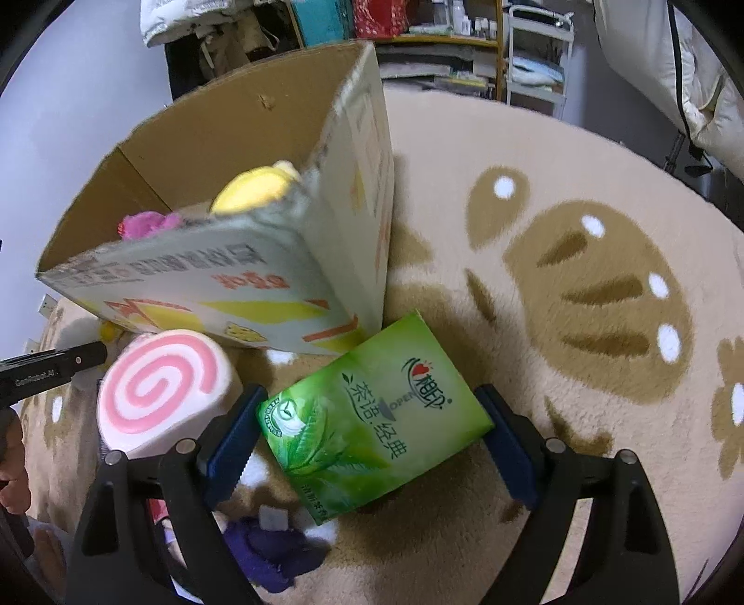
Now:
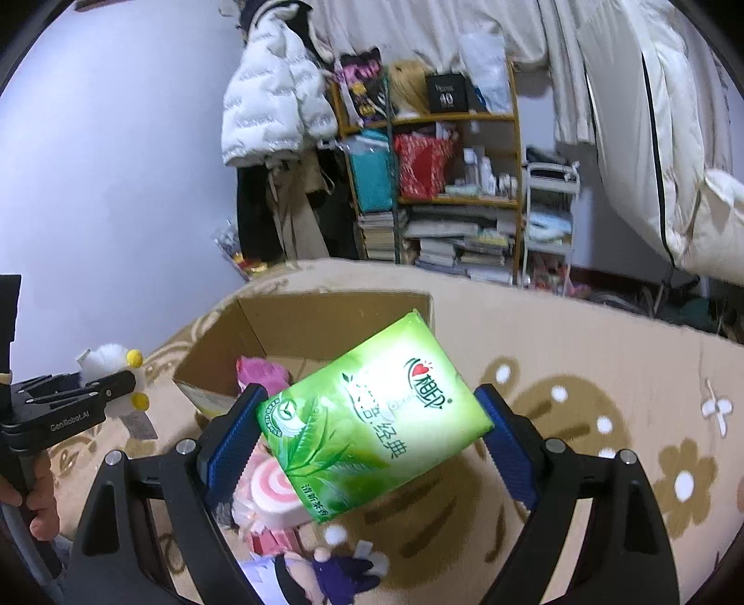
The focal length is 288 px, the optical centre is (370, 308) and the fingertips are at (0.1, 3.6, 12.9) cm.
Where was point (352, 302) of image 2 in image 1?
[248, 86]
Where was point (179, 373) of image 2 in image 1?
[43, 263]
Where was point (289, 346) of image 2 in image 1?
[194, 187]
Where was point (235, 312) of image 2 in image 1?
[116, 162]
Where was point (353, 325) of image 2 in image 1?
[259, 122]
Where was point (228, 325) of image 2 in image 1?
[105, 181]
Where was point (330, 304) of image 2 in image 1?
[222, 98]
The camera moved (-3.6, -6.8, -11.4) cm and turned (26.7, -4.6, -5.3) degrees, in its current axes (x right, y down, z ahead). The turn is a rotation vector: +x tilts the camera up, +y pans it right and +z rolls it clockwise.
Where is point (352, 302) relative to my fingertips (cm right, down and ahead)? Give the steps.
Match in image 1: (248, 86)
Lens distortion: too large to triangulate
Depth by eye ≈ 30.4 cm
Right of the camera = (x - centre x) · depth / focal length = (352 - 370) · 30.4 / 288 = -1.9 cm
Down from the camera = (y - centre y) · depth / focal length = (302 - 308) · 30.4 / 288 = -0.6 cm
Offset = (right, down, depth) - fingertips = (-1.9, -0.6, 30.4) - (0.1, 3.6, 12.9) = (-2.0, -4.2, 17.5) cm
Between the fingers? no
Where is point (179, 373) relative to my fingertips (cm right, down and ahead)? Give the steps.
Match in image 1: (43, 263)
Lens distortion: too large to triangulate
Depth by eye ≈ 24.3 cm
Right of the camera ≈ -19.7 cm
Down from the camera ≈ 6.7 cm
Offset = (right, down, depth) - fingertips = (-19.7, 6.7, 24.3) - (0.1, 3.6, 12.9) = (-19.8, 3.1, 11.4) cm
Between the fingers? no
